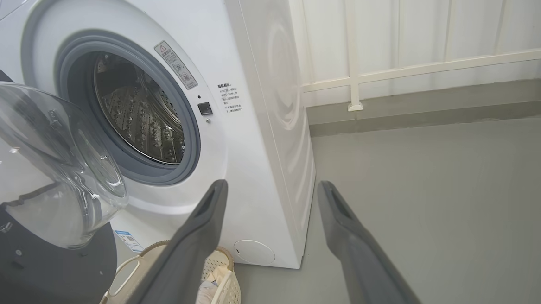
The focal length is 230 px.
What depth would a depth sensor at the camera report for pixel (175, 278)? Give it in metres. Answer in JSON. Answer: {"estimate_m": 0.061}
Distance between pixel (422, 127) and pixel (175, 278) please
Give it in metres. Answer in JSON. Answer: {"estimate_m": 1.278}
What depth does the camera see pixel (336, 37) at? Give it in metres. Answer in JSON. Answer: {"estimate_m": 1.146}
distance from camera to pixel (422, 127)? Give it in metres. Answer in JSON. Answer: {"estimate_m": 1.088}
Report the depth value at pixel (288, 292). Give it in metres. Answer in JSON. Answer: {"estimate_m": 0.554}
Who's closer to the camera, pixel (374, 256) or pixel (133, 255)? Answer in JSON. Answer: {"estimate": "pixel (374, 256)"}
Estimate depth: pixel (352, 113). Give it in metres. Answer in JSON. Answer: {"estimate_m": 1.234}
